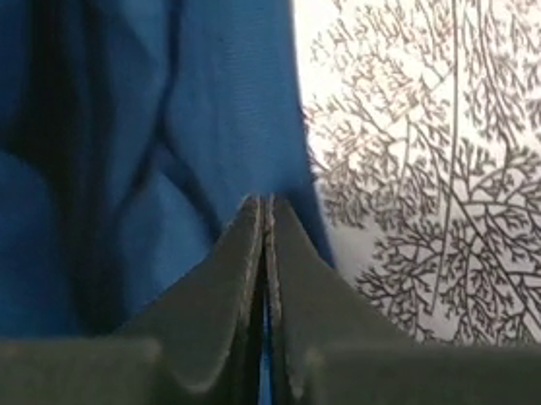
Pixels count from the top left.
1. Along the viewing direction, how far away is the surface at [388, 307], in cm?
The surface at [388, 307] sits about 14.0 centimetres away.
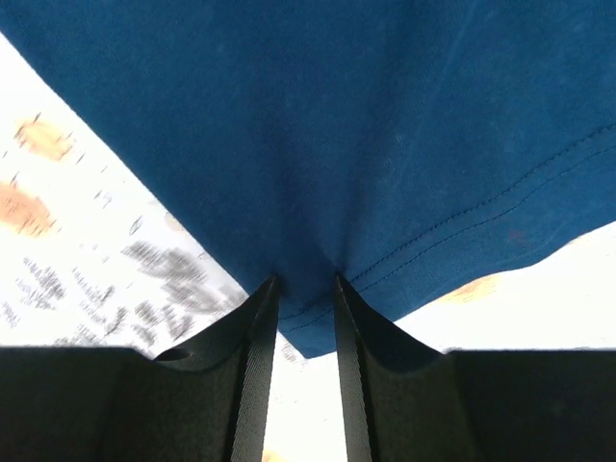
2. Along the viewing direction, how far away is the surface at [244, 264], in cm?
The surface at [244, 264] sits about 14.9 centimetres away.
